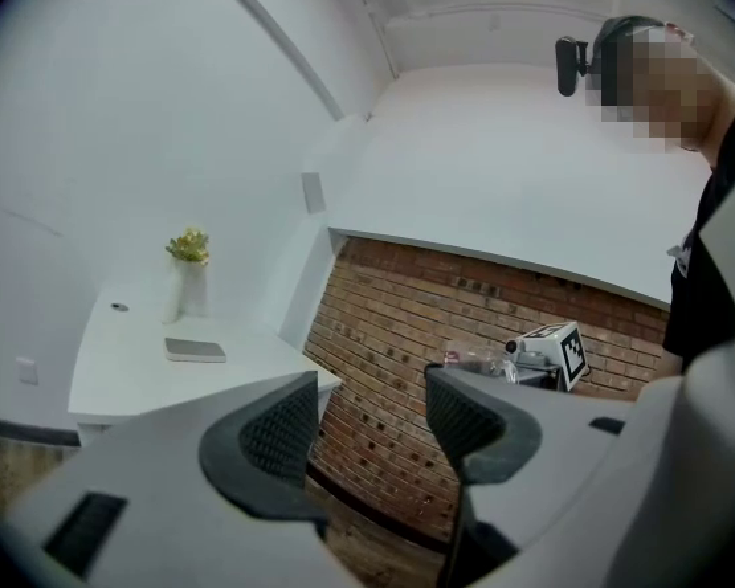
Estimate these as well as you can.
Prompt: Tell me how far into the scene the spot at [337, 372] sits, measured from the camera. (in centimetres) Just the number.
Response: 102.2

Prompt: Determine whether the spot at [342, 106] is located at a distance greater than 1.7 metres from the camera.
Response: Nope.

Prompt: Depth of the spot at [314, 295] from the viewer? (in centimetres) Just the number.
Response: 115.0

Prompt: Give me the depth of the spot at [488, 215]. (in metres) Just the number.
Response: 0.716

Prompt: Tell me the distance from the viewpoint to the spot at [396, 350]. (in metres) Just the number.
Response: 0.913

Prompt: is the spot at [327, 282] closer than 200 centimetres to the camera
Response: Yep.

